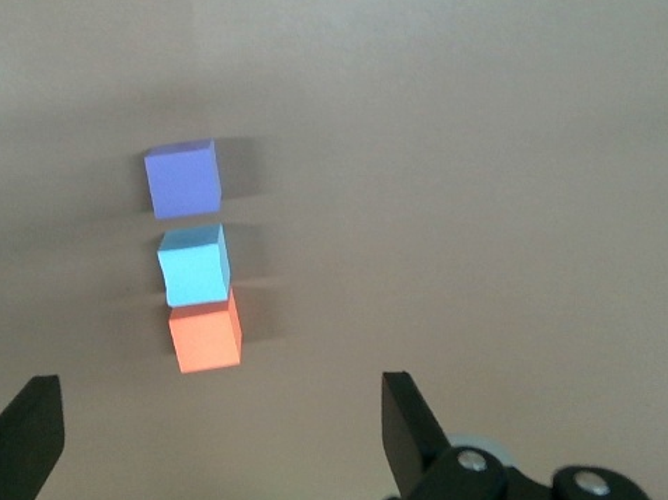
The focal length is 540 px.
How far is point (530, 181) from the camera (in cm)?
56.9
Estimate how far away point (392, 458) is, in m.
0.14
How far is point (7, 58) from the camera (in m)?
0.54
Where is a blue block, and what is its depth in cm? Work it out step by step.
Location: (193, 259)
Edge pixels: (189, 229), (199, 302)
Size in pixels = √((199 − 189)² + (302 − 229)²) = 74 px
Real size ≈ 7.6 cm
Depth = focal length × real size ÷ size in pixels = 540 × 7.6 ÷ 74 = 55.5 cm
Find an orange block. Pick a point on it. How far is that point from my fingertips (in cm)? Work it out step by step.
Where the fingertips would meet: pixel (222, 381), depth ≈ 16.4 cm
Orange block: pixel (206, 332), depth ≈ 54.8 cm
Ahead = object depth − fingertip depth = 54.8 − 16.4 = 38.4 cm
Right of the fingertips ≈ -4.2 cm
Down from the fingertips ≈ 9.0 cm
Straight-line distance = √(ahead² + right² + down²) = √(38.4² + (-4.2)² + 9.0²) = 39.7 cm
